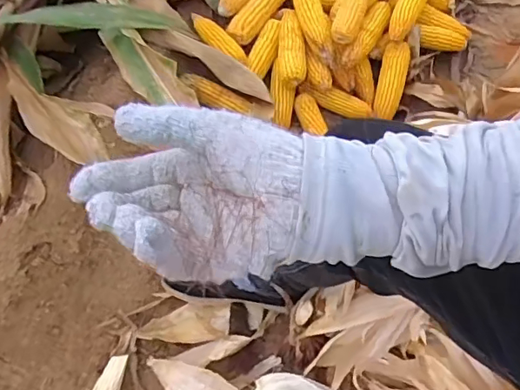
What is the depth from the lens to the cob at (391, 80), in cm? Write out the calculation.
Opposite edges: (399, 41), (384, 119)
Real size parallel to the image plane ≈ 16.5 cm
Apparent size = sqrt((399 - 384)^2 + (119 - 41)^2) = 79 px
Focal length ≈ 520 px
Depth = focal length * real size / apparent size = 520 * 16.5 / 79 = 108.6 cm
